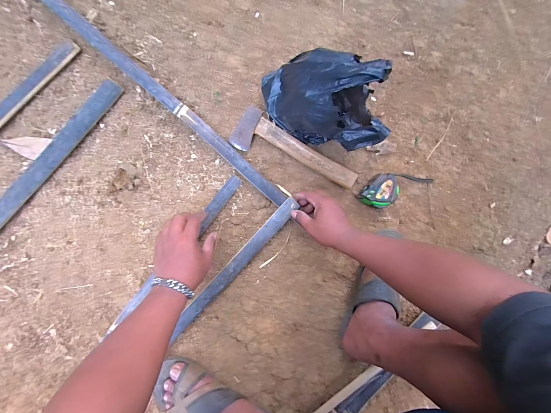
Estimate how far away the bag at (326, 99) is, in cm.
44.1
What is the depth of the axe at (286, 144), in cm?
51.4
